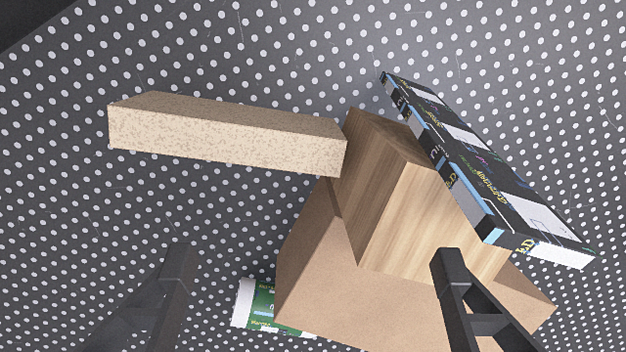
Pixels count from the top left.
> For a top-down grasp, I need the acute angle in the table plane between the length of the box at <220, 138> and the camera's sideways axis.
10°
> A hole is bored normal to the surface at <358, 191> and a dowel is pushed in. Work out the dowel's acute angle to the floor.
0°
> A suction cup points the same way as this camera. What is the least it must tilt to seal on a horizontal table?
23°
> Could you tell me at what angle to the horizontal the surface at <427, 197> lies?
0°
